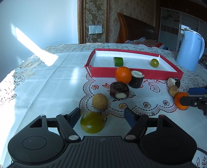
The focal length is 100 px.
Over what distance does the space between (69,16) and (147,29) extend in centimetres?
174.8

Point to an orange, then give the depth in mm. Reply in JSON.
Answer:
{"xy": [122, 75], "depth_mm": 206}

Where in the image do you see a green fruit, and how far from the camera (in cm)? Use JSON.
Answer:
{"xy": [92, 122], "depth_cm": 11.8}

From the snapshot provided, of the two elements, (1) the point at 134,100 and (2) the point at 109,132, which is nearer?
(2) the point at 109,132

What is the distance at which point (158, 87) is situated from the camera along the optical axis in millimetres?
229

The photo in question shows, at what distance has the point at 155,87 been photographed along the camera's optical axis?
23.0 centimetres

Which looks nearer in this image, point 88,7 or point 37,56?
point 37,56

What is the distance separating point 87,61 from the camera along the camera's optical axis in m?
0.272

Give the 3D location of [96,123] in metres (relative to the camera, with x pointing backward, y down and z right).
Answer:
(-0.119, 0.048, -0.008)

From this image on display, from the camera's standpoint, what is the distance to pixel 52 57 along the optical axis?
40.2 cm

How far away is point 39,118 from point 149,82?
26.0cm

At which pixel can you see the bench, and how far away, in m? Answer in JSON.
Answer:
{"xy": [39, 79], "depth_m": 0.247}

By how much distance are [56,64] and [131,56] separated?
31.2 centimetres

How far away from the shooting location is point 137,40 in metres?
1.361

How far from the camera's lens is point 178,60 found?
0.418 meters

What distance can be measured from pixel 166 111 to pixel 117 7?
1.387 m

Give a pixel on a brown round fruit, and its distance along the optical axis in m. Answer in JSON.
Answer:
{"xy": [99, 101], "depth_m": 0.163}

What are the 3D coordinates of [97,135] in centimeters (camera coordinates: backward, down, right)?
(-13.0, 7.3, -0.7)

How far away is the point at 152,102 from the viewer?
0.189 meters

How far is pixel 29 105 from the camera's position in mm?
164

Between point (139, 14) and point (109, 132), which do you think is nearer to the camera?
point (109, 132)

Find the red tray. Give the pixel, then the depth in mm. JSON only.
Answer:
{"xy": [154, 73], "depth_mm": 246}
